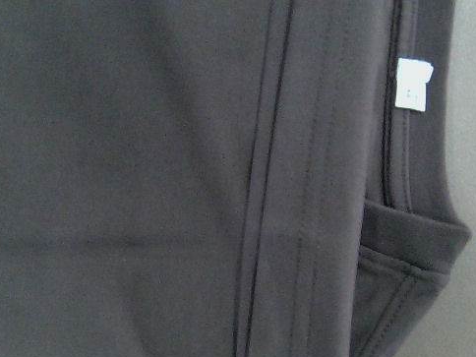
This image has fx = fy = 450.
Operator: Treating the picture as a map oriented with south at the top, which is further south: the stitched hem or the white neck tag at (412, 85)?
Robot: The white neck tag.
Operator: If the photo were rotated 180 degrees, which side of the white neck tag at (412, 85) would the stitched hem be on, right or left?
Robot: Right.
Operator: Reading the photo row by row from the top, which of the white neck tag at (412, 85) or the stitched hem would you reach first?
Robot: The white neck tag.
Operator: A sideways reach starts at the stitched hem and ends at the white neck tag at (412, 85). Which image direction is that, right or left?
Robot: Right.
